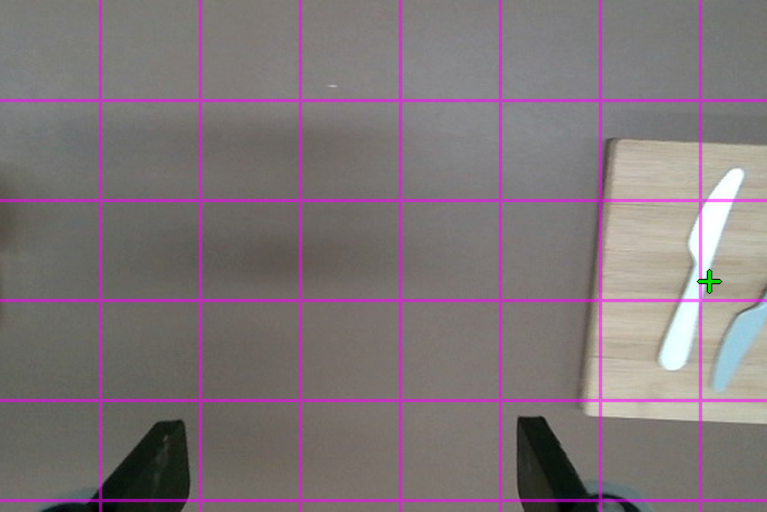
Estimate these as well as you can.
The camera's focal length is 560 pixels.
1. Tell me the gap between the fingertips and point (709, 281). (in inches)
16 inches
